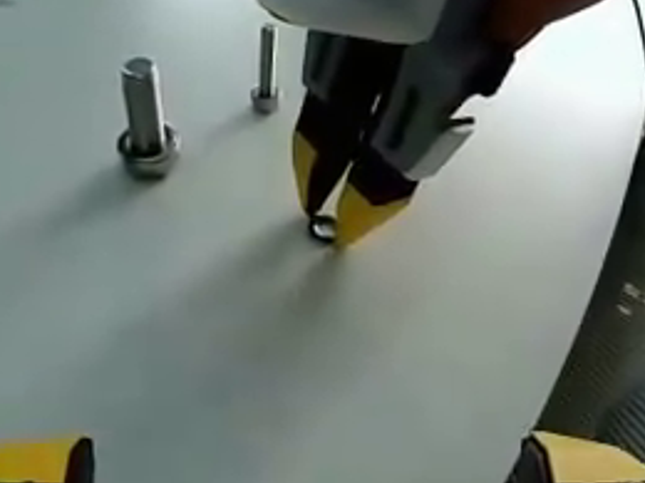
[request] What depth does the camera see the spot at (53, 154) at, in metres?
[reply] 0.290 metres, roughly.
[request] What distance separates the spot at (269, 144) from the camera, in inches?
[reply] The spot at (269, 144) sits about 12.4 inches away.
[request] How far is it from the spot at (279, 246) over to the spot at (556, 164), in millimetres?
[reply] It comes to 210 millimetres.
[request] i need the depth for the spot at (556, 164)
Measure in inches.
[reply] Maybe 13.4 inches.
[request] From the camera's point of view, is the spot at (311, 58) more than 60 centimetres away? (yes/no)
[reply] No
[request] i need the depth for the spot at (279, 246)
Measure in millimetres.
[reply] Depth: 263 millimetres.
